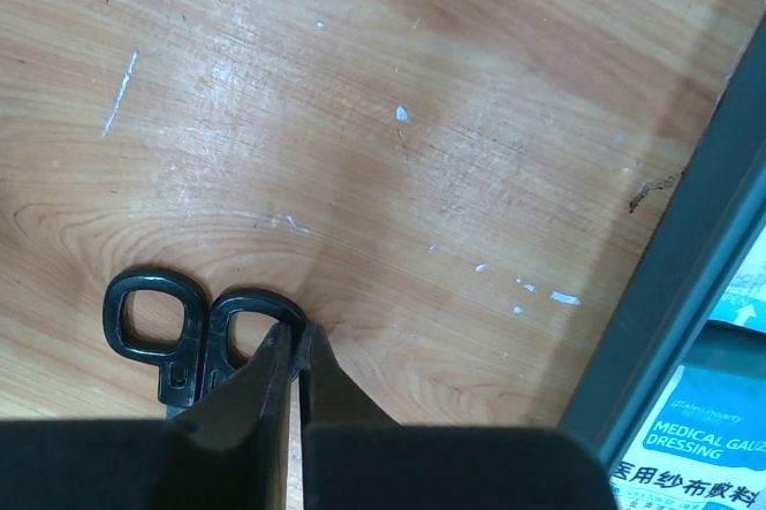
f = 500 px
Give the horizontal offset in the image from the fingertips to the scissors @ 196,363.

left by 1.3 inches

